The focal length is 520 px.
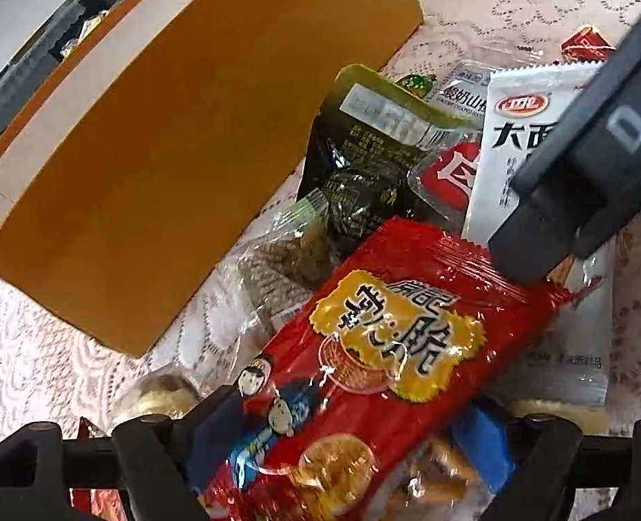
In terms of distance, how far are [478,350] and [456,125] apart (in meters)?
0.132

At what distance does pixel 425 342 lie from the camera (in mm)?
143

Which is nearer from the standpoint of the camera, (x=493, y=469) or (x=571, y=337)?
(x=493, y=469)

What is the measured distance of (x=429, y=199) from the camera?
0.202 metres

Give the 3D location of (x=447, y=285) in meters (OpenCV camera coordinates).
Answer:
(0.040, 0.008, 0.157)

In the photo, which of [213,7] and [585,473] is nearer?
[585,473]

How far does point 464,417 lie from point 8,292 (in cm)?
50.6

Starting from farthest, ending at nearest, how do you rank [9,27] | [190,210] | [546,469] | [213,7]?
[9,27]
[190,210]
[213,7]
[546,469]

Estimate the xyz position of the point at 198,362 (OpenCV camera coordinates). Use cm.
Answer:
(-6.4, 5.3, 26.0)

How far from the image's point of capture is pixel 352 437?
131 mm

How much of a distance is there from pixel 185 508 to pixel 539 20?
0.313 meters

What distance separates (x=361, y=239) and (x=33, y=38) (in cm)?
177.4

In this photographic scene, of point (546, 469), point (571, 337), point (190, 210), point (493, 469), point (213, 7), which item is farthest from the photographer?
point (190, 210)

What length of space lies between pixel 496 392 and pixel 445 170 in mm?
98

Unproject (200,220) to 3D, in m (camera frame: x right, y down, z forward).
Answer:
(-0.065, -0.022, 0.273)

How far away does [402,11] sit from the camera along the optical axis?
30.5 centimetres

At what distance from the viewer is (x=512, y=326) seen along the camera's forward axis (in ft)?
0.440

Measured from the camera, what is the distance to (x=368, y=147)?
0.241 metres

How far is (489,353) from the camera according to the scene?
0.131 metres

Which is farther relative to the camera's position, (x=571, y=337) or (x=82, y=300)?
(x=82, y=300)

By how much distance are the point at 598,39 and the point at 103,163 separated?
0.838ft

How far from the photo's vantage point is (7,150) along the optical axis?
0.362 meters

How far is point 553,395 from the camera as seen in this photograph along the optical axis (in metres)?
0.135
